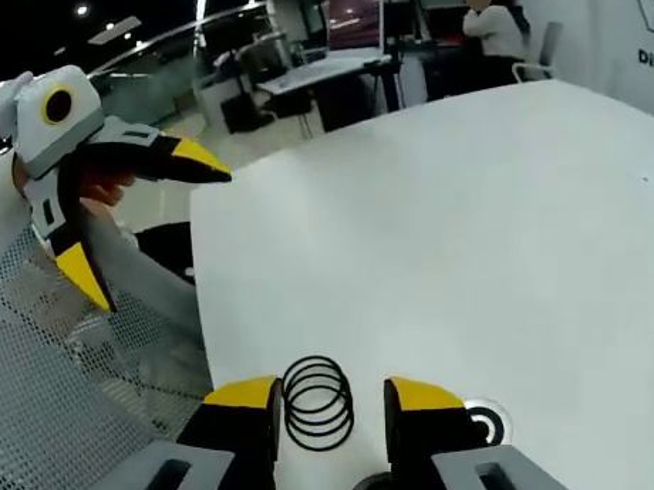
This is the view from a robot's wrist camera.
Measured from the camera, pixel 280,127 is 124.8 inches away.
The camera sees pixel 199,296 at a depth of 11.0 inches.
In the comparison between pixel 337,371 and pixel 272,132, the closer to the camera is pixel 337,371.
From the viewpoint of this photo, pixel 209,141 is 136.0 inches away.
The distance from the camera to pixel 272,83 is 26.9 inches.
